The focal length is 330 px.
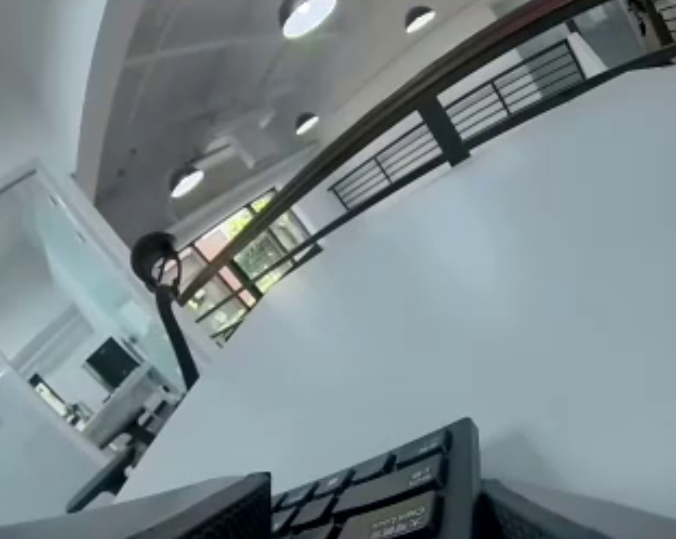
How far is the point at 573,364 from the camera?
0.110 metres

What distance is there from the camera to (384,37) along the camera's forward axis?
489.7 cm

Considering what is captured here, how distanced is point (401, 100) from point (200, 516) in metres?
1.013

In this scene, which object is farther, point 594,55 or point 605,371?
point 594,55

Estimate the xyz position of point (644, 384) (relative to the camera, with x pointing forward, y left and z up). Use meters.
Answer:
(0.081, -0.105, -0.036)

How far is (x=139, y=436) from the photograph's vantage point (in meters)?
1.039

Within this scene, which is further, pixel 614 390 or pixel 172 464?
pixel 172 464

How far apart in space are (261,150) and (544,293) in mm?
5516

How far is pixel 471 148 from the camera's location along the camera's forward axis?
88.9 centimetres

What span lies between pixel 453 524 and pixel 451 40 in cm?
639.9

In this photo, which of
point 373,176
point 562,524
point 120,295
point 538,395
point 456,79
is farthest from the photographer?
point 373,176

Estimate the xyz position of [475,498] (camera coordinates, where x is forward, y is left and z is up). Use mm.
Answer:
(78, -40, -68)

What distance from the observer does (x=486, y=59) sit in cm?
74.5

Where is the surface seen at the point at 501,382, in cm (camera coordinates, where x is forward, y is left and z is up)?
(13.0, -7.3, -4.9)

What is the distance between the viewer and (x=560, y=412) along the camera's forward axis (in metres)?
0.097

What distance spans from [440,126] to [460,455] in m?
0.939

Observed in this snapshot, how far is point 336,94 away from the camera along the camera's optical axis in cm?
594.4

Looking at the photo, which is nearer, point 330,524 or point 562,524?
point 562,524

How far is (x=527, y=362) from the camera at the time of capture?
12.8cm

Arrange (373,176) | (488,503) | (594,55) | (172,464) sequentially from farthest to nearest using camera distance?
(373,176) → (594,55) → (172,464) → (488,503)

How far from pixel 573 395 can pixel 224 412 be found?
33.5 centimetres

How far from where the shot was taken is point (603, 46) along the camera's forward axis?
3.130 meters

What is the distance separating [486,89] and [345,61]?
2.481 m
